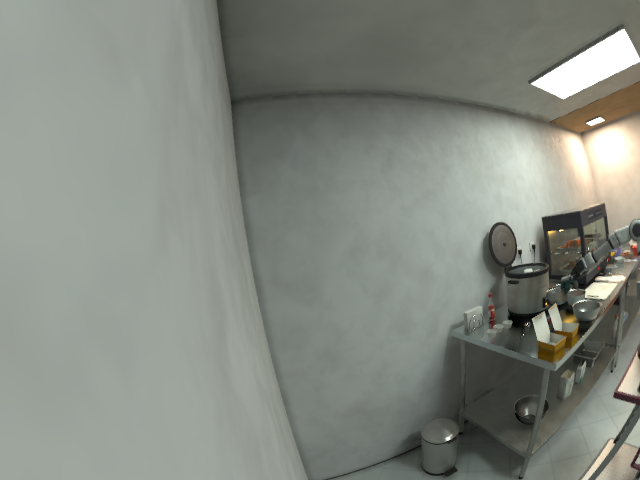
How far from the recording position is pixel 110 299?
0.10 meters

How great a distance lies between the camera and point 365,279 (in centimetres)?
148.4

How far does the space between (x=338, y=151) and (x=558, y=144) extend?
2873mm

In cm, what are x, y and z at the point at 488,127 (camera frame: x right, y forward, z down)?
(143.8, 180.8, -96.0)

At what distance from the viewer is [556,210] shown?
1.98m

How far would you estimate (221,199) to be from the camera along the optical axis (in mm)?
595

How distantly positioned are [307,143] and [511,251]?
1.65m

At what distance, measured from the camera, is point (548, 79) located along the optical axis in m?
1.21

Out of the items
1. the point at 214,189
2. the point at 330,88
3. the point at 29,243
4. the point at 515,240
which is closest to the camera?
the point at 29,243

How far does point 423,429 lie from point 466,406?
1.632 feet

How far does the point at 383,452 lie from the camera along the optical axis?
4.721 feet

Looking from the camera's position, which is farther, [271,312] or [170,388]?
[271,312]

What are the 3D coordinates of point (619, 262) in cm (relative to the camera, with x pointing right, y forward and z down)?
(288.0, 136.0, 21.6)

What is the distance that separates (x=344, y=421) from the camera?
4.598 feet

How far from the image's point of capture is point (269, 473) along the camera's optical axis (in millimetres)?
327

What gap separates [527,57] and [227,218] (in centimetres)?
199.1

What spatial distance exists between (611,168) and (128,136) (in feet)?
15.39

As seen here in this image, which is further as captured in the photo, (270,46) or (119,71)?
(270,46)

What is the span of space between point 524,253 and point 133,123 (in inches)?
99.05

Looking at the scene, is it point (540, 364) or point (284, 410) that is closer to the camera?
point (540, 364)

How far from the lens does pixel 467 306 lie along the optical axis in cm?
163.0

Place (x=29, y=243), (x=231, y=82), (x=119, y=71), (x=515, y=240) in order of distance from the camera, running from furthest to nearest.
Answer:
(x=515, y=240) > (x=231, y=82) > (x=119, y=71) > (x=29, y=243)

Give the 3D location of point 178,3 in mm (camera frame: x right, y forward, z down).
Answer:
(-188, 217, -315)
